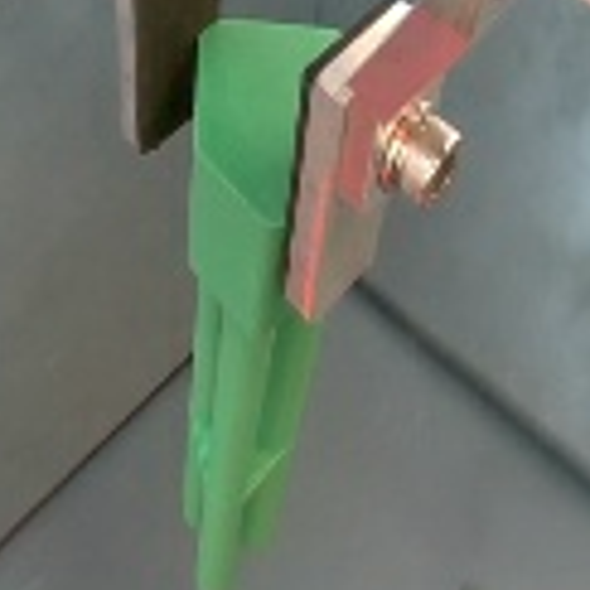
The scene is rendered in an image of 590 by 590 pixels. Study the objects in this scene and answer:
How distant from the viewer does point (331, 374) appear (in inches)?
20.32

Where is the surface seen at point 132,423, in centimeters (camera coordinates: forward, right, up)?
(47.9, -10.5, -6.2)

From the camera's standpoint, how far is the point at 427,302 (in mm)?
532

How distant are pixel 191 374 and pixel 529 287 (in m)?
0.222

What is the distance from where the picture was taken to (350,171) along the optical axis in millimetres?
118

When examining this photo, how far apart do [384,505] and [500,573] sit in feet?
0.234

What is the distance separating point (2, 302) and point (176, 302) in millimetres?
118

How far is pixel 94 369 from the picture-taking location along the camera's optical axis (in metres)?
0.460

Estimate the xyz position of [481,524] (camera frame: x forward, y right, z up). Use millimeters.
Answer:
(470, 111, -104)

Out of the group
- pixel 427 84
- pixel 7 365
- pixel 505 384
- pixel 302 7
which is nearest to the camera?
pixel 427 84

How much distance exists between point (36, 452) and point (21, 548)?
4.3 centimetres

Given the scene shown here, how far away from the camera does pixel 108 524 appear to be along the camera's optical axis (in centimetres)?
44.1

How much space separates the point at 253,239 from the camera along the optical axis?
0.458 ft

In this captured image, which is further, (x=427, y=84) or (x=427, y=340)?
(x=427, y=340)

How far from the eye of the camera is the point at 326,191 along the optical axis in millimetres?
123

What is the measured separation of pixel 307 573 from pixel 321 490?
0.044 meters

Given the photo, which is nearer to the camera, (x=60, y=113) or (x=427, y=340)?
(x=60, y=113)

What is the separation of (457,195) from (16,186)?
288 mm

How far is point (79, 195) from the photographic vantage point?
0.457 m

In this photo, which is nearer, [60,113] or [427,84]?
[427,84]

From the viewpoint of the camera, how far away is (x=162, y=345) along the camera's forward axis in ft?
1.615

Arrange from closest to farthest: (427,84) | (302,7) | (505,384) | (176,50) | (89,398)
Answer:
(427,84) → (176,50) → (89,398) → (505,384) → (302,7)

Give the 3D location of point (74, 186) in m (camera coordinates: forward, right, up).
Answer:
(0.455, -0.135, 0.050)
